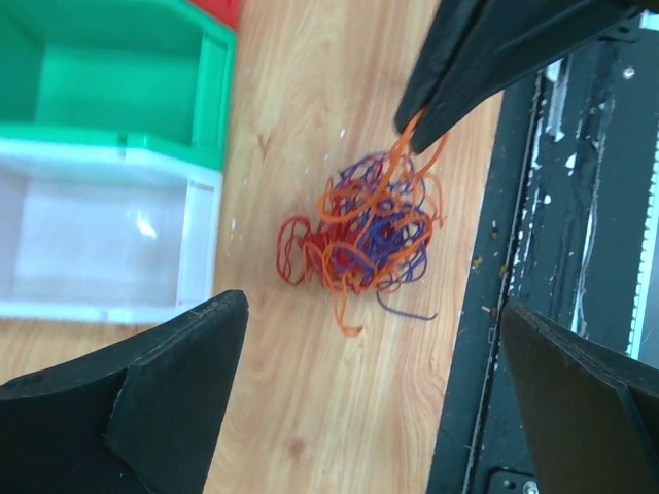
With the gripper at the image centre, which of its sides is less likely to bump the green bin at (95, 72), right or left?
Right.
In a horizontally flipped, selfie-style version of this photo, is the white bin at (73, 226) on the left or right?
Right.
